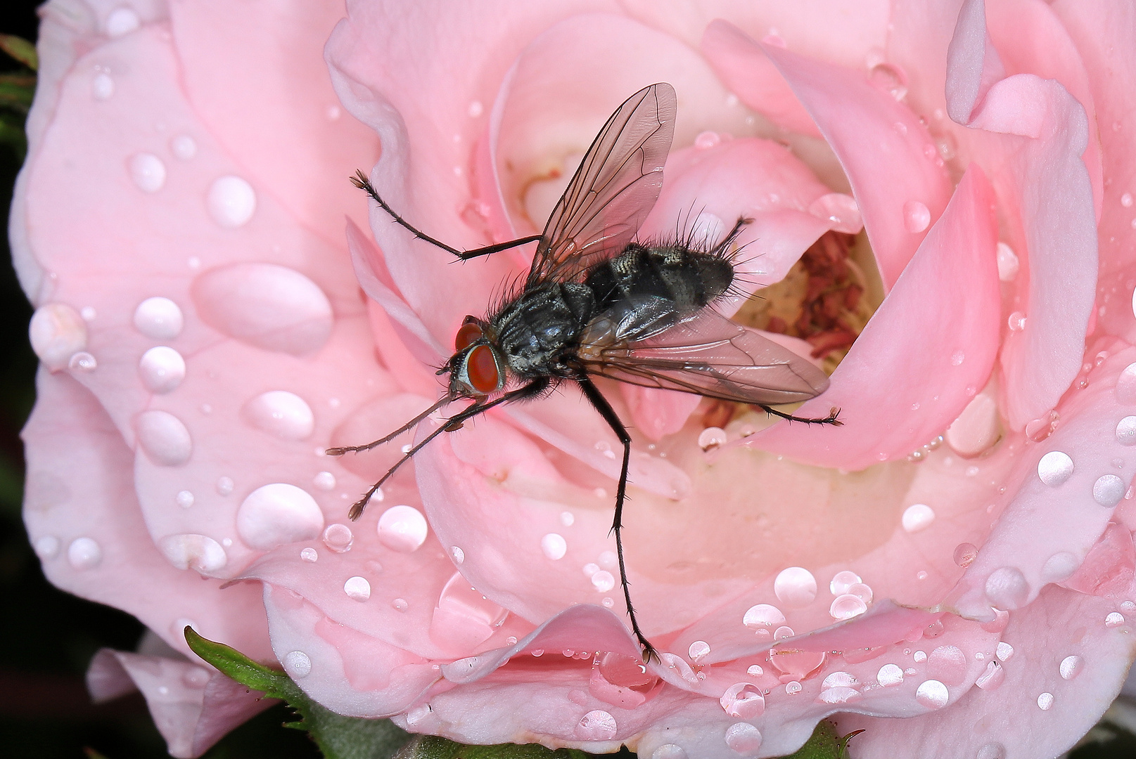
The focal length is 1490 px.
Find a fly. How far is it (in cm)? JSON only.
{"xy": [609, 306], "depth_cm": 5.6}
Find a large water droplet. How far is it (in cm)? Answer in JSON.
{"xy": [265, 306], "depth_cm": 4.8}
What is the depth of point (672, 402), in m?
0.05
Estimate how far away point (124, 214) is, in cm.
4.8
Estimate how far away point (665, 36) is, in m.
0.05
